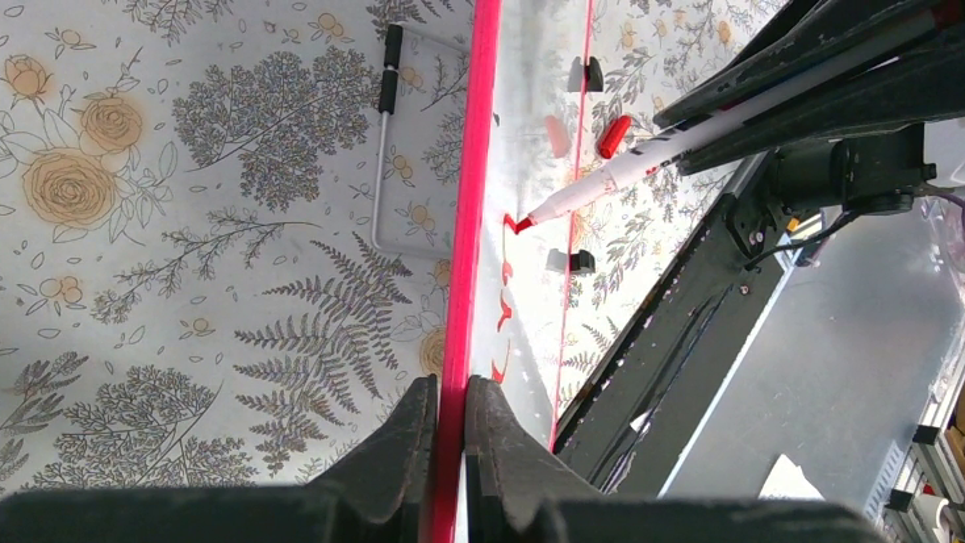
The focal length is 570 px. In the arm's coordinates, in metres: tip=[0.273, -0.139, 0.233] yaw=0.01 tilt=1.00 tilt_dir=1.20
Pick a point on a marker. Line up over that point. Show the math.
Marker: at (690, 134)
Spot straight below the gripper: (278, 359)
Error right in the picture ≈ 0.069 m
Error up in the picture ≈ 0.076 m
Picture right, in the arm's axes = (cos(yaw), sin(yaw)) = (cos(0.01), sin(0.01)) = (1.000, 0.010)
Picture up, in the arm's axes = (-sin(yaw), cos(yaw)) = (-0.010, 1.000)
Move = error right * picture right + error up * picture up = 0.069 * (1.000, 0.010) + 0.076 * (-0.010, 1.000) = (0.068, 0.077) m
Goal = tip + move = (0.273, -0.139) + (0.068, 0.077) = (0.341, -0.062) m
Distance to move = sqrt(0.068^2 + 0.077^2) = 0.103 m
Lined up before moving (within 0.02 m)? 0.103 >= 0.02, so no
